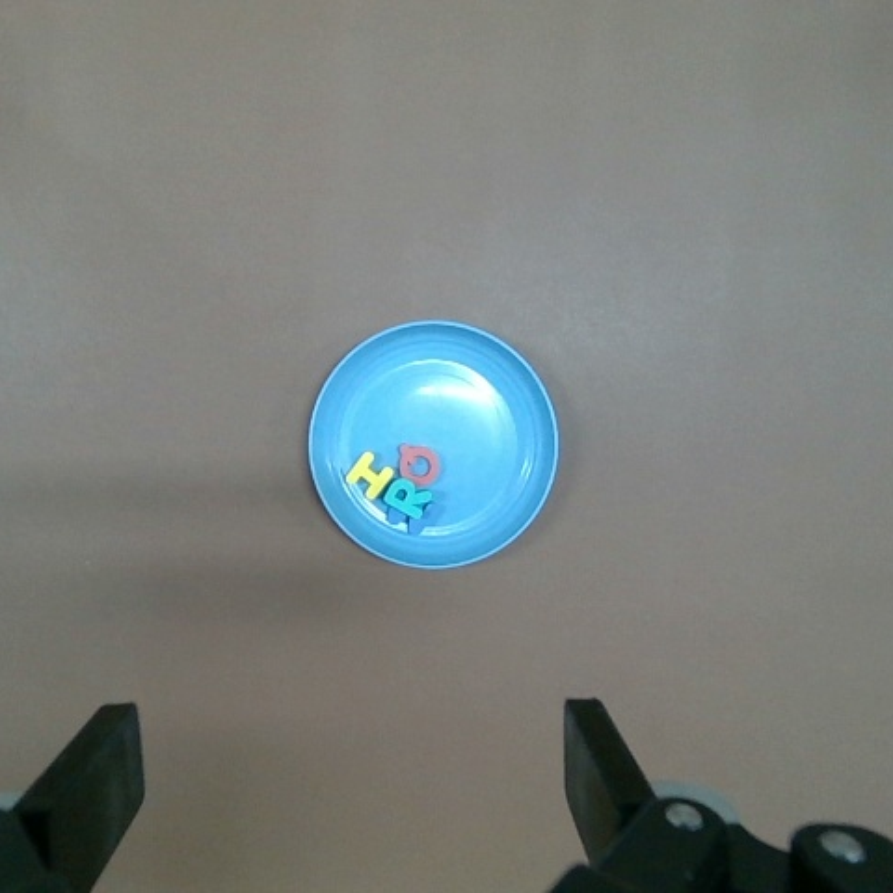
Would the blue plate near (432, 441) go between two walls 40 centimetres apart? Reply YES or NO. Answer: YES
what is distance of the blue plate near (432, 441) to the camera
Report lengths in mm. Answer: ~589 millimetres
